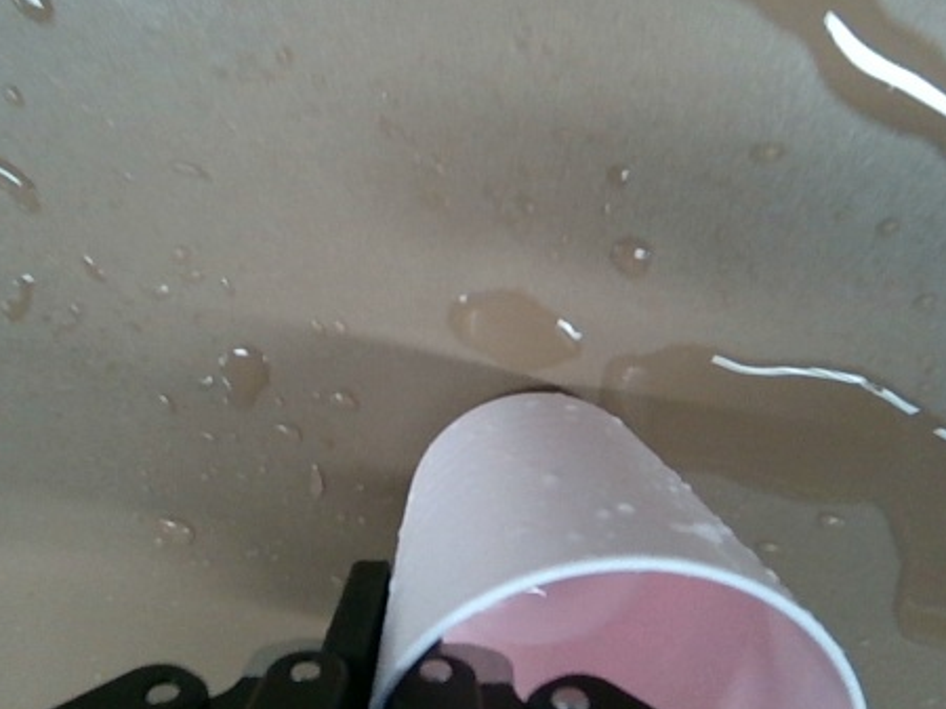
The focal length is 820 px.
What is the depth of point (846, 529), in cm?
20.4
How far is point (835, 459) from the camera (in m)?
0.198
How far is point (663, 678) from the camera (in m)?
0.167
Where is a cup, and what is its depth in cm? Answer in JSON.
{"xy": [556, 550], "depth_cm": 11.4}
